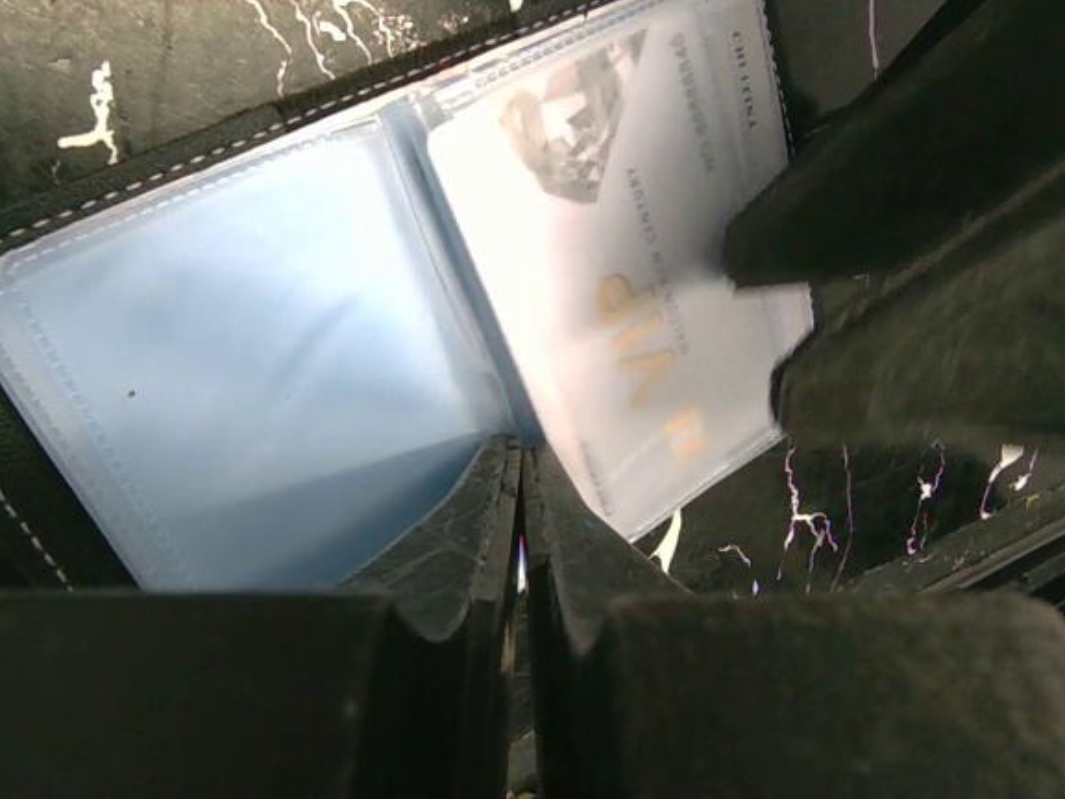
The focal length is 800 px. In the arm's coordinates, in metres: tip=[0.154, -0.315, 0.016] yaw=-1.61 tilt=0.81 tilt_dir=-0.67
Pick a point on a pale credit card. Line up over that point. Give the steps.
Pale credit card: pixel (596, 174)
Where the gripper would land: (505, 449)
Offset right in the image ≈ 0.010 m
Offset up in the image ≈ 0.051 m
Image right, in the arm's axes = (cos(yaw), sin(yaw)) = (cos(-1.61), sin(-1.61)) = (-0.039, -0.999)
Image up, in the arm's axes = (-sin(yaw), cos(yaw)) = (0.999, -0.039)
Move = offset right × image right + offset up × image up = 0.010 × (-0.039, -0.999) + 0.051 × (0.999, -0.039) = (0.051, -0.012) m
Goal = tip + move = (0.154, -0.315) + (0.051, -0.012) = (0.205, -0.327) m
Length of the move = √(0.051² + (-0.012)²) = 0.052 m
Lined up before moving (within 0.02 m)? 0.052 ≥ 0.02, so no
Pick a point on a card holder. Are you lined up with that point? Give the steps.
Card holder: pixel (209, 356)
Where the gripper would land: (505, 449)
Offset right in the image ≈ -0.053 m
Offset up in the image ≈ 0.027 m
Image right, in the arm's axes = (cos(yaw), sin(yaw)) = (cos(-1.61), sin(-1.61)) = (-0.039, -0.999)
Image up, in the arm's axes = (-sin(yaw), cos(yaw)) = (0.999, -0.039)
Move = offset right × image right + offset up × image up = -0.053 × (-0.039, -0.999) + 0.027 × (0.999, -0.039) = (0.029, 0.052) m
Goal = tip + move = (0.154, -0.315) + (0.029, 0.052) = (0.183, -0.263) m
Length of the move = √(0.029² + 0.052²) = 0.060 m
Lined up (within 0.02 m)? 0.060 ≥ 0.02, so no
